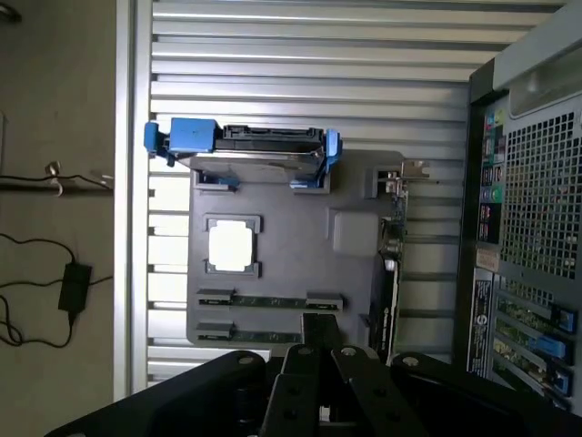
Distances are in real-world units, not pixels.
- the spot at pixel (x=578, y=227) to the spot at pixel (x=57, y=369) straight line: 1557 millimetres
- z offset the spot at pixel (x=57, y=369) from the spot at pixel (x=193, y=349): 894 millimetres
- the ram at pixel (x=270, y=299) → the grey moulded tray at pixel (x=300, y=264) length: 47 millimetres
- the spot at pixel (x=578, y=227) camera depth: 225 millimetres
